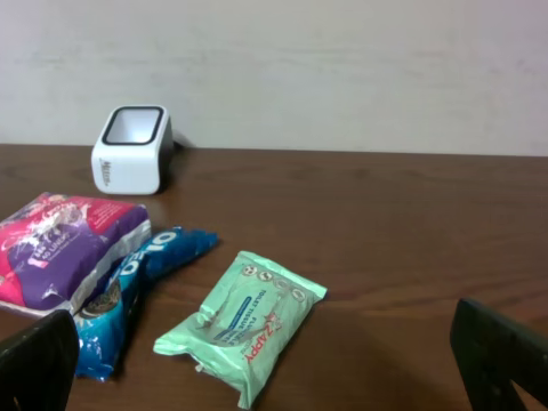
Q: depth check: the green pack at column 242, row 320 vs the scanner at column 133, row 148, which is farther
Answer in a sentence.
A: The scanner is farther.
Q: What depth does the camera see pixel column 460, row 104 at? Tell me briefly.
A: About 0.560 metres from the camera.
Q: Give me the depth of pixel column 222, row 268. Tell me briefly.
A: Depth: 0.365 metres.
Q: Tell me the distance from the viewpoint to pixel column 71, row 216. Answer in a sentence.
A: That's 0.330 metres.
